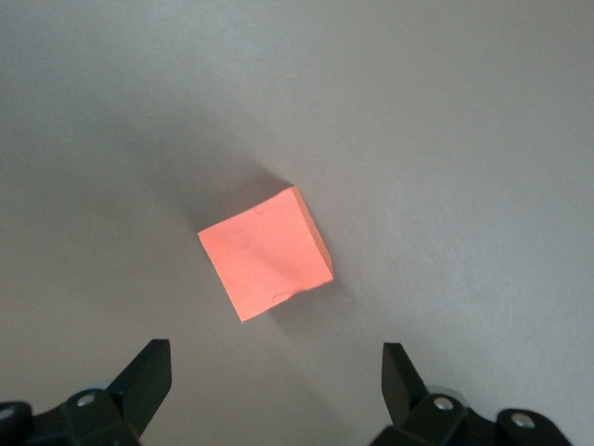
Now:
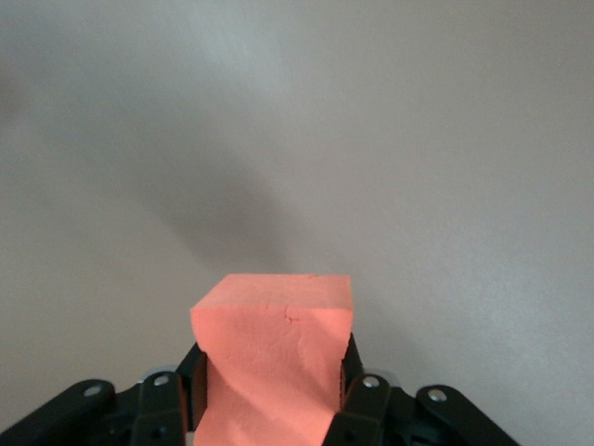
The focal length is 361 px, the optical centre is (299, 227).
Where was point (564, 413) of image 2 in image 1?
[555, 229]
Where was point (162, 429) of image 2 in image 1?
on the gripper
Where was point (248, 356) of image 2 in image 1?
out of view
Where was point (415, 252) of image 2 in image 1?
[381, 31]
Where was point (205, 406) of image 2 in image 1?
on the gripper
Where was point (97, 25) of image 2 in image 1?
out of view
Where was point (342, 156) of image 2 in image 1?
out of view
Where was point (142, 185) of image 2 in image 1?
out of view
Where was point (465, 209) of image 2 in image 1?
out of view
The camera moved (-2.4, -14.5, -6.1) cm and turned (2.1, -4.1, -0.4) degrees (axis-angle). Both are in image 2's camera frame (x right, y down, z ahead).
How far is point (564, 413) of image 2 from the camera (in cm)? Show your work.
Same point in image 1: (555, 229)
Lens distortion: small
With the camera's turn undone = (555, 229) rotated by (-2.1, 4.1, 0.4) degrees = (596, 245)
Parallax in y = 245 - 413 = -168 px
Pixels from centre = 245 - 227 = 18 px
Depth = (focal length * move down - pixels from centre * move ahead) / parallax = (361 * (-14.5) - 18 * (-6.1)) / (-168) = (-5234.5 - (-109.8)) / (-168) = -5124.7 / (-168) = 30.5 cm
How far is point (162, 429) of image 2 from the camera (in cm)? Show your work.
Same point in image 1: it moves with the camera, so can't triangulate
Estimated depth ≈ 8.5 cm
